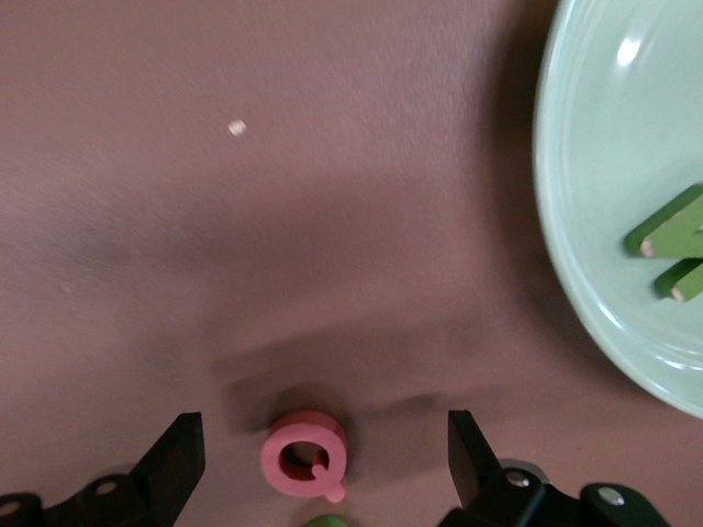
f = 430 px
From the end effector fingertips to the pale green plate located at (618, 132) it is 14.3 centimetres.
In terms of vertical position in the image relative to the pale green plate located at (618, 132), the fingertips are further down.
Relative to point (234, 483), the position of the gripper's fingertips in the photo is higher.
